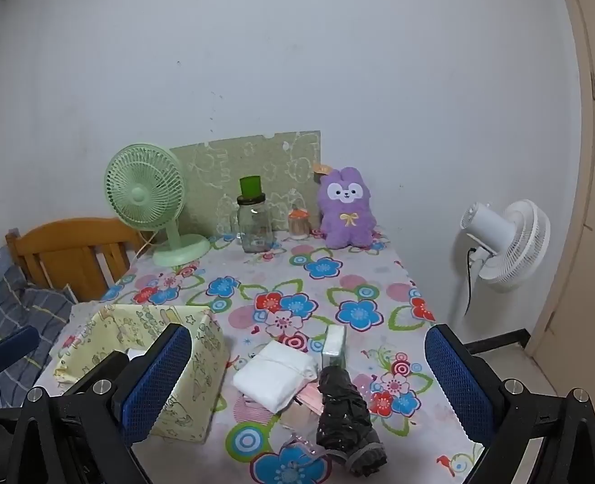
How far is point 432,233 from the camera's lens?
83.7cm

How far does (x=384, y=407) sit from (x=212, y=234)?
0.716 m

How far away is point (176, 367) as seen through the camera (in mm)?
93

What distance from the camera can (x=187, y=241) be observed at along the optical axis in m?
0.767

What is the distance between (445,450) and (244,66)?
893mm

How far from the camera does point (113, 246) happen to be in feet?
2.746

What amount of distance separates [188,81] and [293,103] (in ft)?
1.034

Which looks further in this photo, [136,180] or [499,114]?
[499,114]

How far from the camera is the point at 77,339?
0.935 feet

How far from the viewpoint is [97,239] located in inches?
32.38

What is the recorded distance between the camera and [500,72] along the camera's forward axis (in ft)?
1.978

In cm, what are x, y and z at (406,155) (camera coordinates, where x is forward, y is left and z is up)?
(74.3, -31.4, 25.3)

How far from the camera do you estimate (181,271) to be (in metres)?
0.660

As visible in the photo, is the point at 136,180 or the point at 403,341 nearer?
the point at 403,341

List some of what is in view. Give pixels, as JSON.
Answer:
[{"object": "yellow box", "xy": [188, 371]}]

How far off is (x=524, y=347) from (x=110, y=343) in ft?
5.535

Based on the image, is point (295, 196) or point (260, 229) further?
point (295, 196)

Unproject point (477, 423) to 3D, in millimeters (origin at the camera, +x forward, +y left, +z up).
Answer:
(60, -56, -57)
